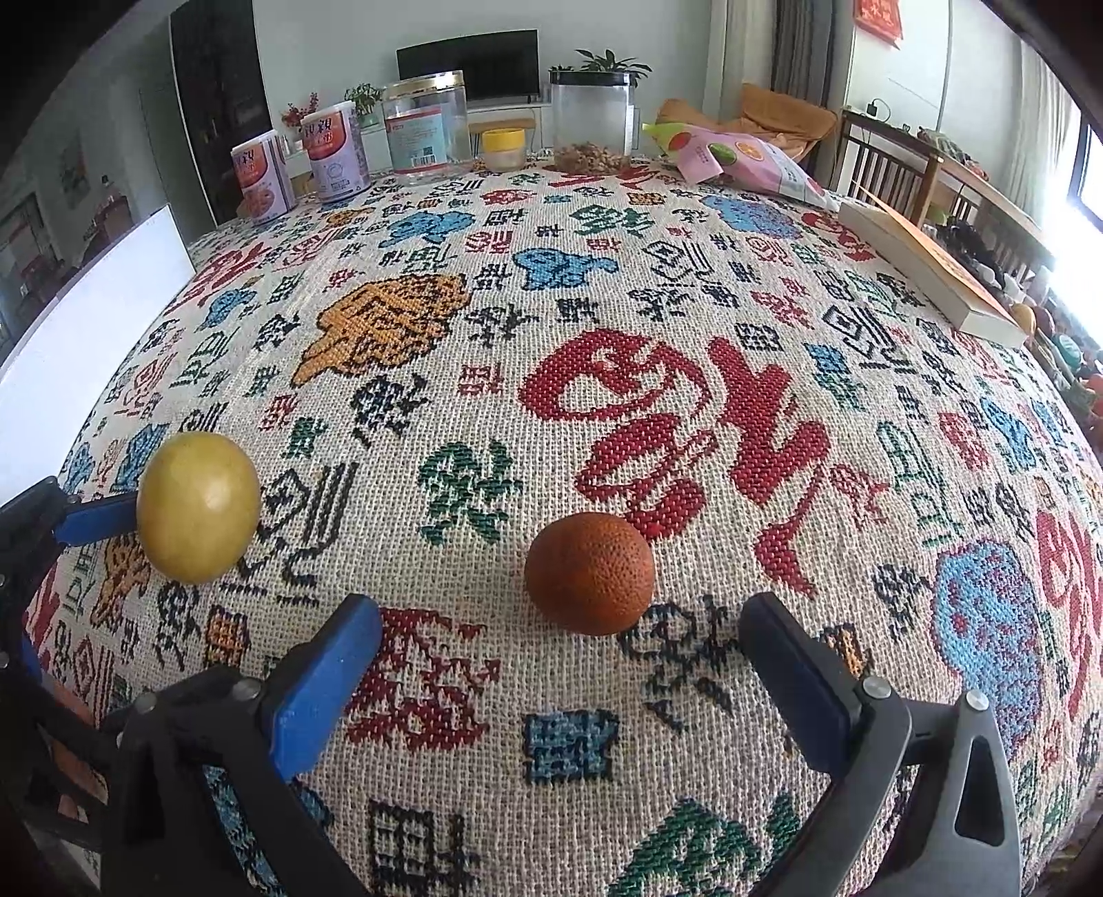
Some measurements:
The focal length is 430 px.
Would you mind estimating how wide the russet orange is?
31mm
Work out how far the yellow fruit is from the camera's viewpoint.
96mm
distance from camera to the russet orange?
91mm
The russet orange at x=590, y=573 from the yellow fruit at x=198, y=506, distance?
118mm
